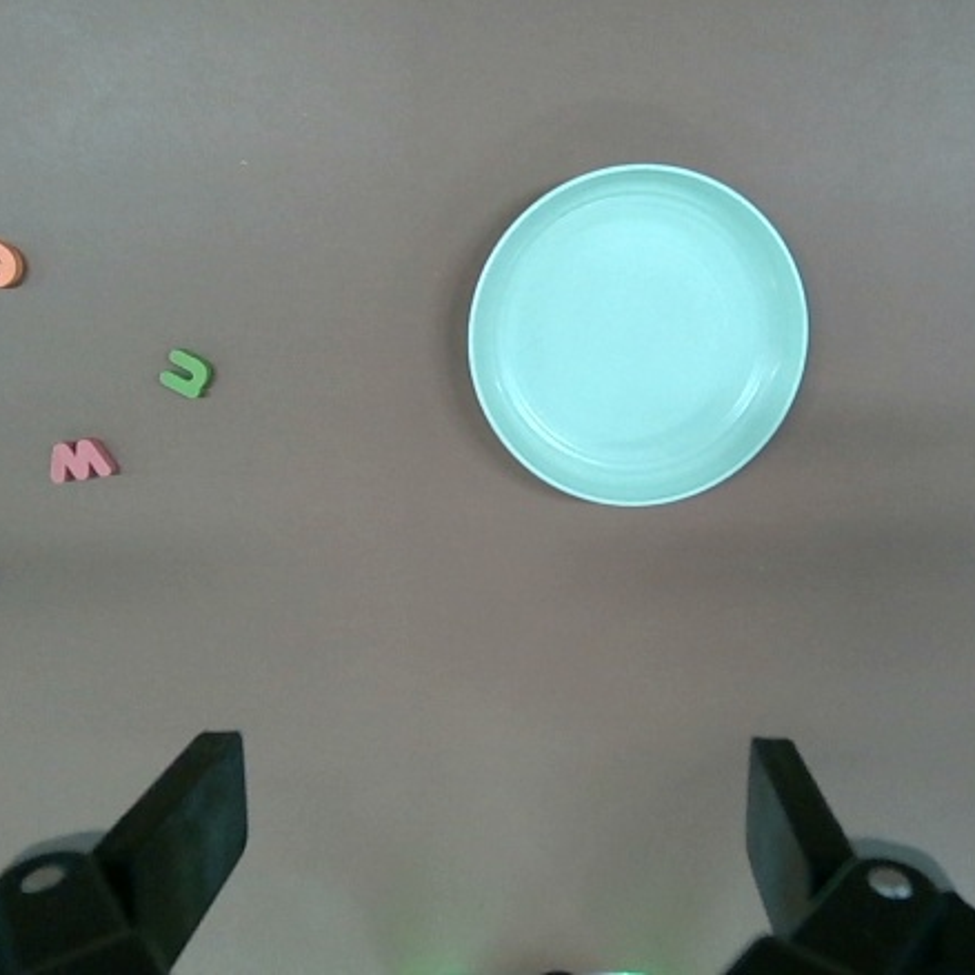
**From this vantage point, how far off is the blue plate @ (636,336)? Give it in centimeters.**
51.7 cm

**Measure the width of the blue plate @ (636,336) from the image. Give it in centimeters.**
19.8 cm

